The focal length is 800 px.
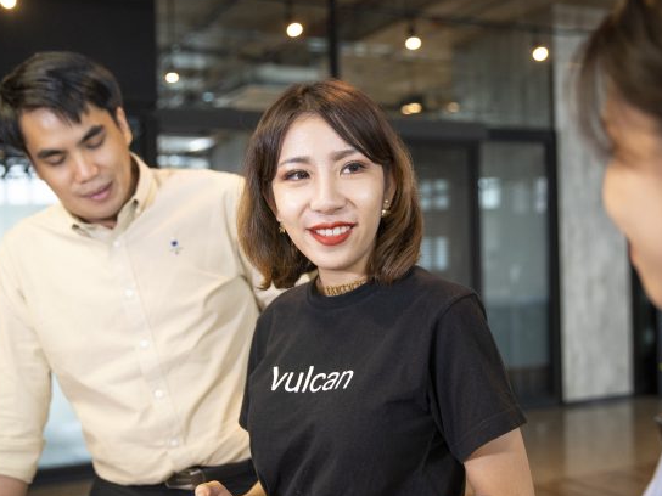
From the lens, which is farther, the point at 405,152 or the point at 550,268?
the point at 550,268

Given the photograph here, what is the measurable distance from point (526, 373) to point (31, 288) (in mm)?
6473

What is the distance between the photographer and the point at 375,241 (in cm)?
139

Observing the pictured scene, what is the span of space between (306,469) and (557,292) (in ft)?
22.5

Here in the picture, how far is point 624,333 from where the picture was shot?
8009mm

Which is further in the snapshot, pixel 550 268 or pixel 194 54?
pixel 550 268

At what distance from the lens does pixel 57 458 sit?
5.84m

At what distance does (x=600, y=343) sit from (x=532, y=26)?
323cm

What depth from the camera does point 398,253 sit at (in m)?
1.35

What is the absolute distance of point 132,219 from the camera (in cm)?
195

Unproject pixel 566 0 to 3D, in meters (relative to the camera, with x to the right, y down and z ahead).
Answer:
(2.26, -2.38, 7.61)

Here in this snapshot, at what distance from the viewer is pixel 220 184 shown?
2058 millimetres

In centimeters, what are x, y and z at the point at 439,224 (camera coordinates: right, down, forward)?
(99, -22, 725)

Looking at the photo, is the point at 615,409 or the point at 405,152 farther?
the point at 615,409

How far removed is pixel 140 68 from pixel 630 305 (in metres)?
5.30

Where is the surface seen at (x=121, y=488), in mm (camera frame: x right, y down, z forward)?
(-485, 557, 1862)

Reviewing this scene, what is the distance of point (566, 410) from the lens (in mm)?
7603

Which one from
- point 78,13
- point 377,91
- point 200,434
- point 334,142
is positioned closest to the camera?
point 334,142

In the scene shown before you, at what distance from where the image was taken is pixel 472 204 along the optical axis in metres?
7.35

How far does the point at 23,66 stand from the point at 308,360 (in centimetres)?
107

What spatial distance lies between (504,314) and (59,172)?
6215 mm

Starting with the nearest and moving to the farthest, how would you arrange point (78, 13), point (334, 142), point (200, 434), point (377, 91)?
1. point (334, 142)
2. point (200, 434)
3. point (78, 13)
4. point (377, 91)

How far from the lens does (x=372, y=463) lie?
120 cm
